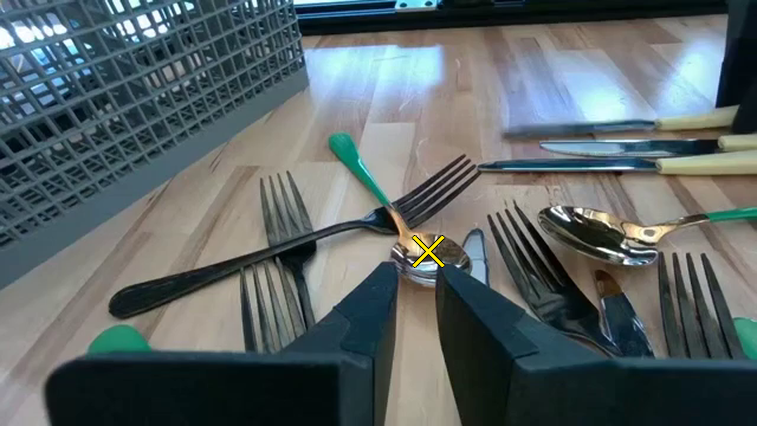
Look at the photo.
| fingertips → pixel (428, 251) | 8.1cm |
